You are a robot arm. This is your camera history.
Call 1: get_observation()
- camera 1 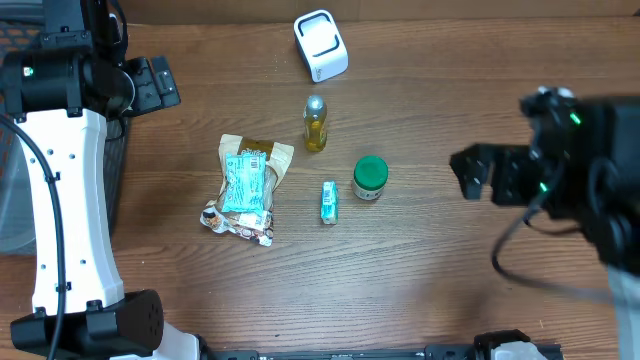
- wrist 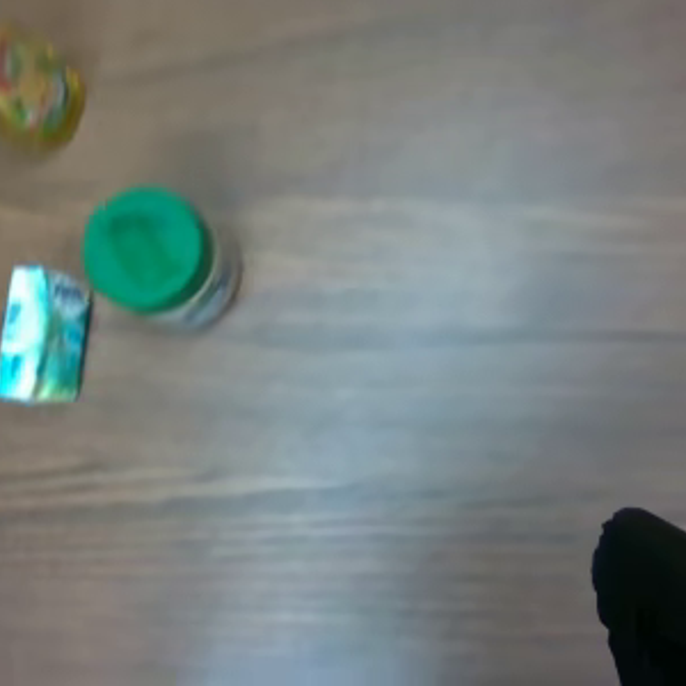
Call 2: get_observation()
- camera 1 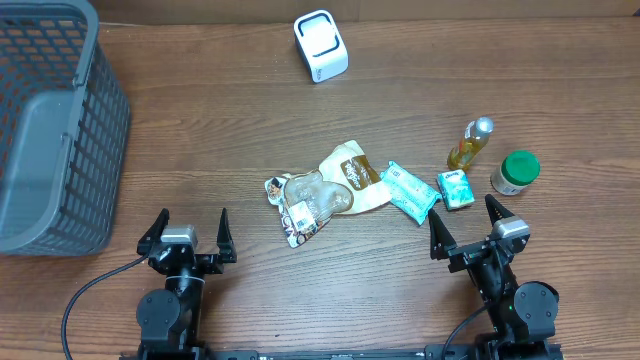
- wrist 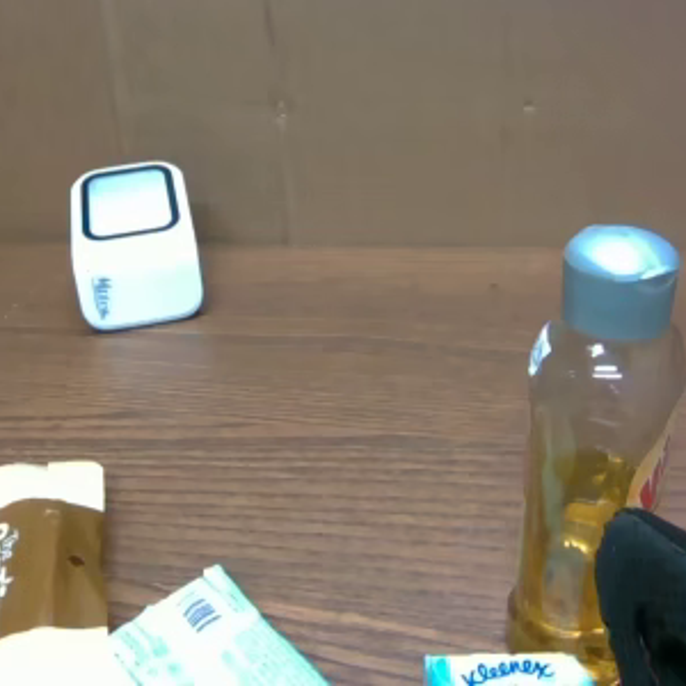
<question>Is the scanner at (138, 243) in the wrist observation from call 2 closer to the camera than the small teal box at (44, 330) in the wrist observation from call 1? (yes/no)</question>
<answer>No.</answer>
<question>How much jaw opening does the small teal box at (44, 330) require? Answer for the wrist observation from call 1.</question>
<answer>5.2 cm.</answer>
